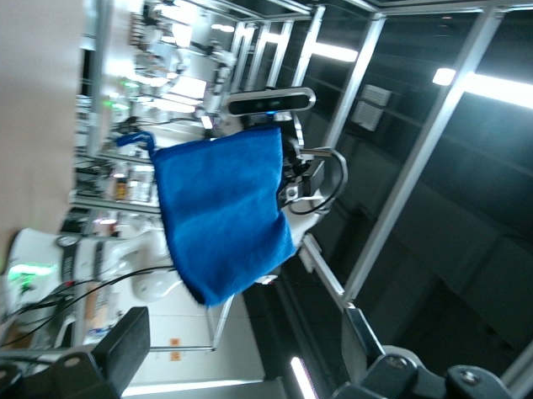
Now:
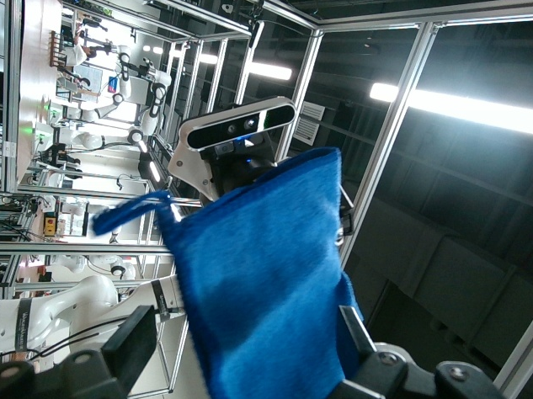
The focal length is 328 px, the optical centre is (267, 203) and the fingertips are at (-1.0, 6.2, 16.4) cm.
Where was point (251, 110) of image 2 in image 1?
[276, 94]
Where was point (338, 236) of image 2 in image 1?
[286, 192]
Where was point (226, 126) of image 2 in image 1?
[255, 102]
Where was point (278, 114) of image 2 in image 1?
[296, 99]
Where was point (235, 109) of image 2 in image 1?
[266, 91]
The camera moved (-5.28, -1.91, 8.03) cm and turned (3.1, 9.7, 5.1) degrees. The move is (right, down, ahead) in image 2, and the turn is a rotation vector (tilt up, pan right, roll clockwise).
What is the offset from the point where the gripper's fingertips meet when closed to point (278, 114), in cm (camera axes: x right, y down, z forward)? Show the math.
Match in image 1: (296, 99)
Lens distortion: small
With the camera's turn undone = (296, 99) rotated by (-3.1, -9.7, -5.1) degrees = (232, 118)
Shift in x = 232 - 278 = -46 px
Pixels from centre = 232 - 267 = -35 px
Depth = (focal length × move right - pixels from centre × move ahead) / shift = (328 × (-5.28) - (-35) × 8.03) / (-46) = (-1731.84 - (-281.05)) / (-46) = -1450.79 / (-46) = 31.5 cm
Right of the camera ≈ 1.1 cm
Down from the camera ≈ -8.7 cm
From the fingertips = (right, down, depth) - fingertips = (1.1, -8.7, 31.5) - (-1.0, 6.2, 16.4) = (2.1, -14.9, 15.1) cm
Between the fingers? no
